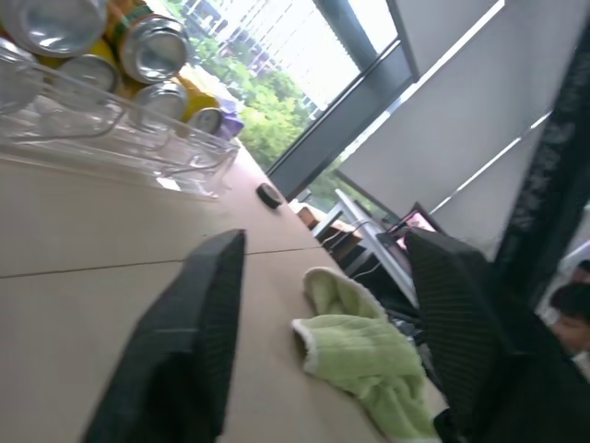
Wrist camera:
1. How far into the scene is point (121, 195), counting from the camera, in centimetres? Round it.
Around 32 centimetres.
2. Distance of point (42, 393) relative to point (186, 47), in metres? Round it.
Around 0.26 metres.
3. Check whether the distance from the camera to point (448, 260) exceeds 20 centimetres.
No.
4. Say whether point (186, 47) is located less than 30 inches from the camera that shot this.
Yes.
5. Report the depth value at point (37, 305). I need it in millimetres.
Around 201 millimetres.
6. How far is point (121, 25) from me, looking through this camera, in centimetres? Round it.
Around 27 centimetres.
